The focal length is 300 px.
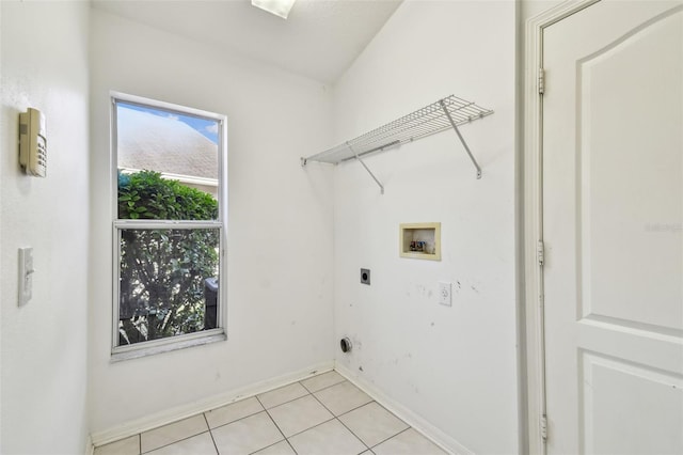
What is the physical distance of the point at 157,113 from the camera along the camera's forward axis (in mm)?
2076

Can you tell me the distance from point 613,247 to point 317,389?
2.11 metres

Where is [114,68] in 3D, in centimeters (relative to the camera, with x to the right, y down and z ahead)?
(-138, -96, 185)

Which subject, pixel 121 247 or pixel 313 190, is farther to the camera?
pixel 313 190

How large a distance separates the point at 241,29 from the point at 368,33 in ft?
2.97

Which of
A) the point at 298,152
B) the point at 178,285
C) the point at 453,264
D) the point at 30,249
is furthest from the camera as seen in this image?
the point at 298,152

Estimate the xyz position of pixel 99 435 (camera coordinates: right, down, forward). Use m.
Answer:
(-1.43, 1.23, 1.79)

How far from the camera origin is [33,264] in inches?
31.6

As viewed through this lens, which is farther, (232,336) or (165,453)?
(232,336)

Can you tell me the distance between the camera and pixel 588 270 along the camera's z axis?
1.24m

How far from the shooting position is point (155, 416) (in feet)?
6.41

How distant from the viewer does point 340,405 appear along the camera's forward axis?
7.16ft

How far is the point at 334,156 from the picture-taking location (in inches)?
98.0

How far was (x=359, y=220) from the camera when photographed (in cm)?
244

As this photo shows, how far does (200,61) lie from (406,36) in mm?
1426

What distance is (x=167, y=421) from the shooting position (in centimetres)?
198

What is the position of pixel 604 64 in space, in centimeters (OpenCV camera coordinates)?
(103, -64, 119)

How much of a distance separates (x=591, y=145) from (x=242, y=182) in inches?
80.7

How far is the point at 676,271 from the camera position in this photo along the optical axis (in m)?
1.04

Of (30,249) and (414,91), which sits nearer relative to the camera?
(30,249)

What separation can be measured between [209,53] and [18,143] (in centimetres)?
181

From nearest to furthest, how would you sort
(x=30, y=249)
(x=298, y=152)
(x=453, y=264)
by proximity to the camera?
(x=30, y=249), (x=453, y=264), (x=298, y=152)

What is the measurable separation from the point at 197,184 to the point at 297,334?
4.68ft
